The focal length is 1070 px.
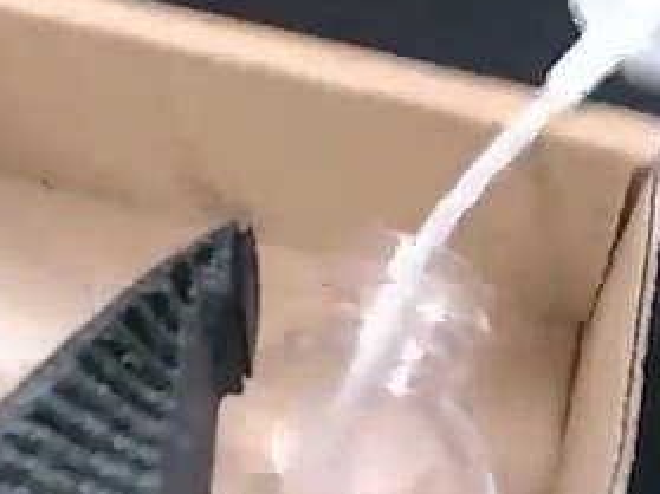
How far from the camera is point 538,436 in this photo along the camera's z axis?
6.55 inches

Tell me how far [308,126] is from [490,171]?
1.16 inches

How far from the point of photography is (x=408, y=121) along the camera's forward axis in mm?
138

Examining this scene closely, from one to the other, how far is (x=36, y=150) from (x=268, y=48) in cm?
6.2

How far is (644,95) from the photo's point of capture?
0.641 ft

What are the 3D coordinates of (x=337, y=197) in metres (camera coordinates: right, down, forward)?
(0.001, -0.008, 0.163)

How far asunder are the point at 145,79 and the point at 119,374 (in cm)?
5.8

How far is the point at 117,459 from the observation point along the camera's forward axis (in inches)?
3.82

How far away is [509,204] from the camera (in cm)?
14.7

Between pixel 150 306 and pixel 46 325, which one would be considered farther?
pixel 46 325

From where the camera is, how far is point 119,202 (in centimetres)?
19.2

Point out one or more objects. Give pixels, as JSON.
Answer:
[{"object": "cardboard box", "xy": [616, 346]}]

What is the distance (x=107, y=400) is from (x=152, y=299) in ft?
0.06

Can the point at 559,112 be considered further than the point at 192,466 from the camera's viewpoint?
Yes

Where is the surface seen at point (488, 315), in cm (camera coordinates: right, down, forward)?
(2.5, 1.1, 17.3)

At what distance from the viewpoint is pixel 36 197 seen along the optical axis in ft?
0.64

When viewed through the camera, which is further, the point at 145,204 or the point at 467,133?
the point at 145,204

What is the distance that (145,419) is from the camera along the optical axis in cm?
10.2
